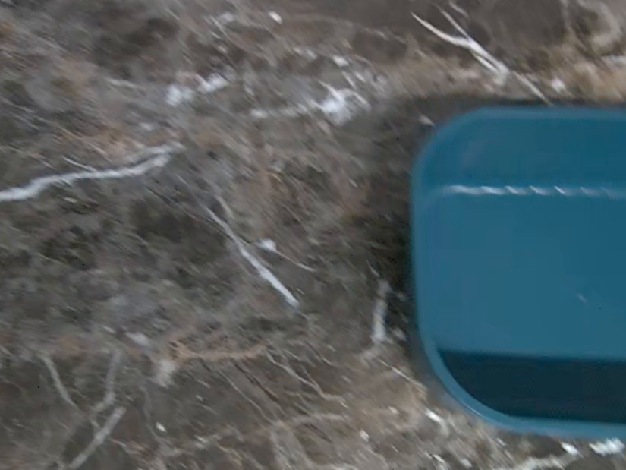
What's the as-the-crow-flies distance from the spot at pixel (590, 351) to the spot at pixel (185, 243), in meters? Number only.
0.259

Straight-line distance, the spot at pixel (124, 356) to the spot at pixel (264, 154), in meters? Number only.
0.158

What distance is there between the spot at pixel (545, 68) and the spot at pixel (343, 276), in meters? Number only.
0.214

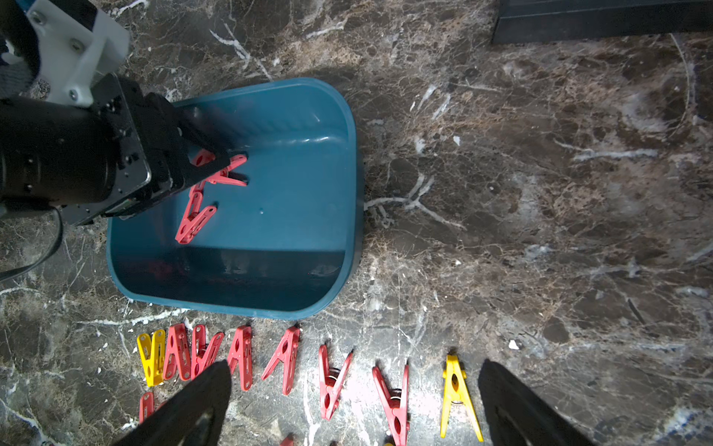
What's the as-the-crow-flies distance from the spot at pixel (295, 207) to the spot at pixel (319, 265), in meters? Number only.
0.060

Straight-line distance, the spot at pixel (154, 259) to the spot at pixel (231, 34), in meters? Number only.
0.257

What distance is there between the spot at pixel (176, 430) and the spot at pixel (229, 139), in meters? Number only.
0.252

